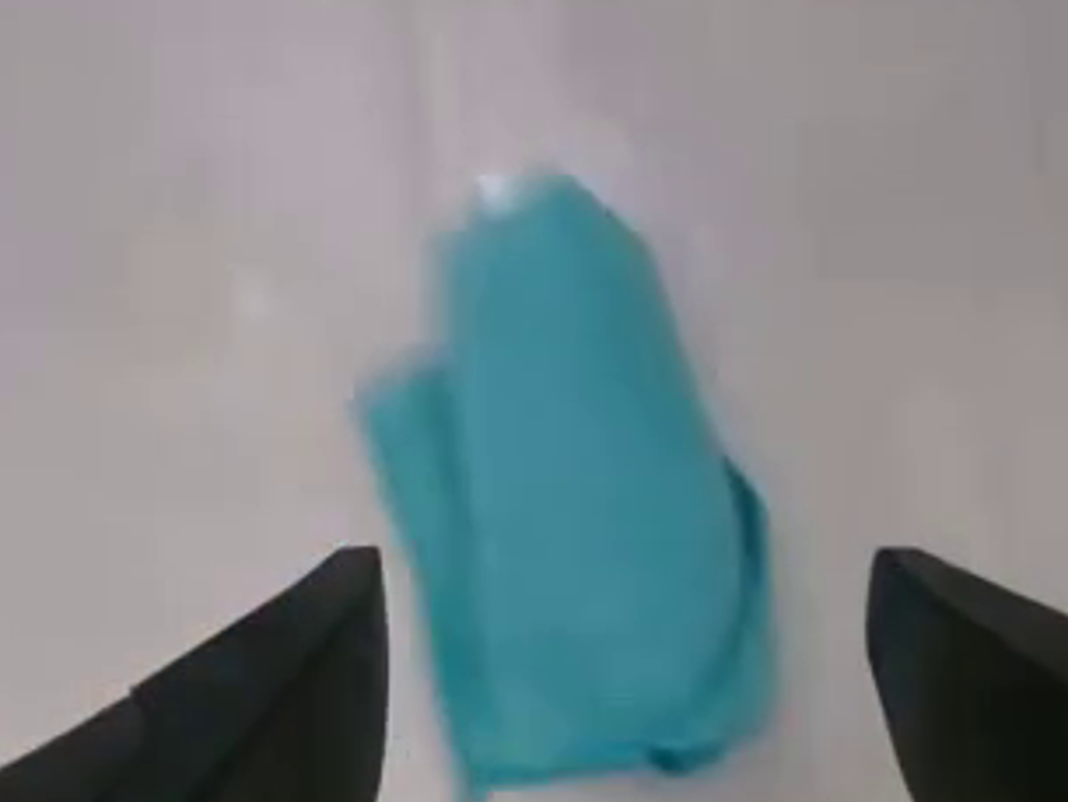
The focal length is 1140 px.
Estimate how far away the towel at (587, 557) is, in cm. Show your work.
Real size ≈ 15.3 cm
Endpoints: (492, 207), (644, 765)
Size in the image = √((644 − 492)² + (765 − 207)²) = 578 px
Distance from the camera = focal length × real size / size in the image = 1140 × 15.3 / 578 = 30.2 cm
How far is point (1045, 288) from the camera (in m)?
0.305
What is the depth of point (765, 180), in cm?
32.8
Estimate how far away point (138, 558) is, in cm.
32.6
